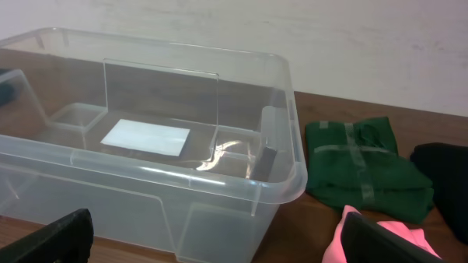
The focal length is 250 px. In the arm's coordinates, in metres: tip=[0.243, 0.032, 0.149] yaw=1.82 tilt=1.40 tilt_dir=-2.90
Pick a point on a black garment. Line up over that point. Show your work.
Black garment: at (439, 159)
Where the gripper would land: below the picture
Gap right in the picture ≈ 0.332 m
Gap up in the picture ≈ 0.232 m
Picture right, in the arm's axes = (cos(yaw), sin(yaw)) = (cos(1.82), sin(1.82)) = (-0.247, 0.969)
Picture up, in the arm's axes = (-sin(yaw), cos(yaw)) = (-0.969, -0.247)
Move = gap right × picture right + gap up × picture up = 0.332 × (-0.247, 0.969) + 0.232 × (-0.969, -0.247) = (-0.307, 0.264) m
New position = tip + move = (0.243, 0.032) + (-0.307, 0.264) = (-0.064, 0.296) m
Length of the move = √((-0.307)² + 0.264²) = 0.405 m
Lined up before the move (within 0.02 m)? 0.405 ≥ 0.02, so no
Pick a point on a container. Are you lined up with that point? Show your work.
Container: at (182, 189)
Where the gripper would land: below the picture
Gap right in the picture ≈ -0.023 m
Gap up in the picture ≈ 0.067 m
Picture right, in the arm's axes = (cos(yaw), sin(yaw)) = (cos(1.82), sin(1.82)) = (-0.247, 0.969)
Picture up, in the arm's axes = (-sin(yaw), cos(yaw)) = (-0.969, -0.247)
Move = gap right × picture right + gap up × picture up = -0.023 × (-0.247, 0.969) + 0.067 × (-0.969, -0.247) = (-0.059, -0.039) m
New position = tip + move = (0.243, 0.032) + (-0.059, -0.039) = (0.184, -0.007) m
Length of the move = √((-0.059)² + (-0.039)²) = 0.071 m
Lined up (within 0.02 m)? 0.071 ≥ 0.02, so no
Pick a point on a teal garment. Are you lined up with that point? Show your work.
Teal garment: at (363, 177)
Where the gripper would land: below the picture
Gap right in the picture ≈ 0.186 m
Gap up in the picture ≈ 0.174 m
Picture right, in the arm's axes = (cos(yaw), sin(yaw)) = (cos(1.82), sin(1.82)) = (-0.247, 0.969)
Picture up, in the arm's axes = (-sin(yaw), cos(yaw)) = (-0.969, -0.247)
Move = gap right × picture right + gap up × picture up = 0.186 × (-0.247, 0.969) + 0.174 × (-0.969, -0.247) = (-0.215, 0.137) m
New position = tip + move = (0.243, 0.032) + (-0.215, 0.137) = (0.028, 0.169) m
Length of the move = √((-0.215)² + 0.137²) = 0.255 m
Lined up (within 0.02 m)? 0.255 ≥ 0.02, so no
